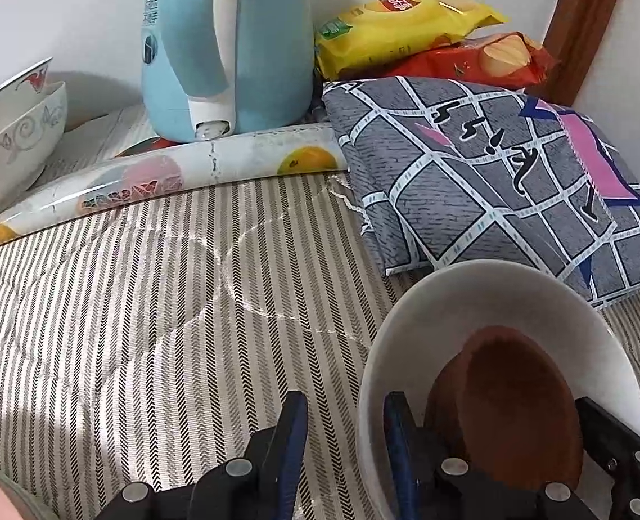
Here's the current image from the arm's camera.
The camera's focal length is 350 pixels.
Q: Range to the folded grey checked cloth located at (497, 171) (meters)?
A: Somewhere near 0.198 meters.
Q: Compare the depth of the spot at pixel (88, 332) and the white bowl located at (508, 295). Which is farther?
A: Looks like the spot at pixel (88, 332).
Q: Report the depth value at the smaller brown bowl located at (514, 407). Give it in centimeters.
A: 10.6 centimeters or so.
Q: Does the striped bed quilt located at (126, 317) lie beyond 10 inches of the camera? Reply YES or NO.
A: NO
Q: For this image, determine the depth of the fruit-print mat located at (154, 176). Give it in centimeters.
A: Looks like 20.5 centimeters.
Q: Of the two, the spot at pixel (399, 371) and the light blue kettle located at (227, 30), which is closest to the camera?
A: The spot at pixel (399, 371).
